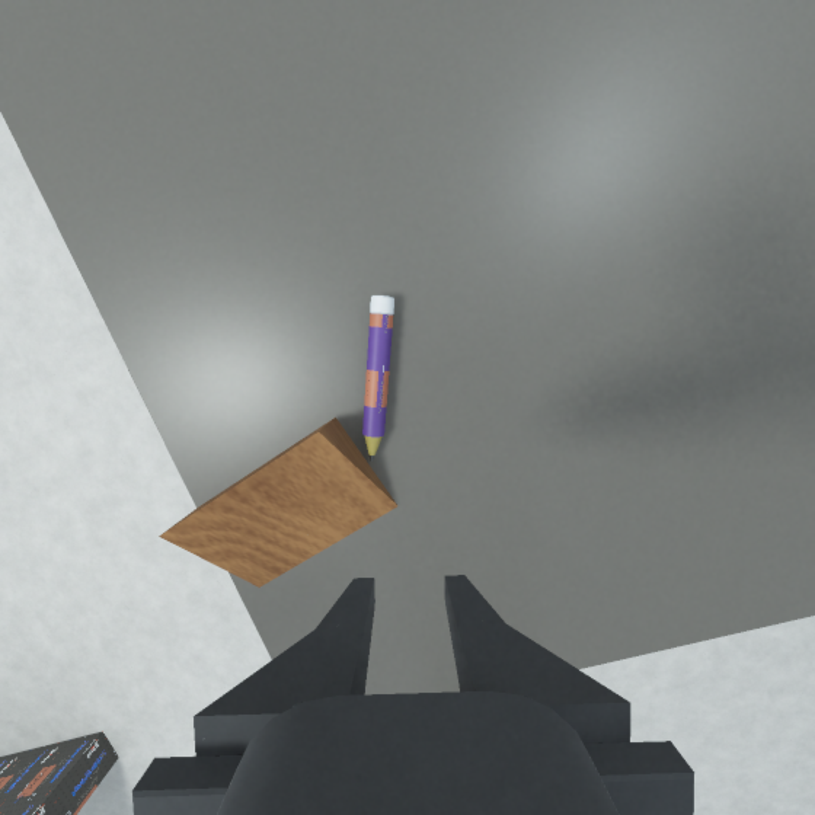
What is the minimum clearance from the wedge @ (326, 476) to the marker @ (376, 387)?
0.5 cm
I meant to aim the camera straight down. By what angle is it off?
12°
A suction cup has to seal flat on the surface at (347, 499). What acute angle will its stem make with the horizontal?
64°
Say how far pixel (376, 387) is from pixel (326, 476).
6.9 cm
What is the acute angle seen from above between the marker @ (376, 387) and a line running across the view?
85°
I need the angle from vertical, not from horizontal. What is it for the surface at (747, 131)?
90°
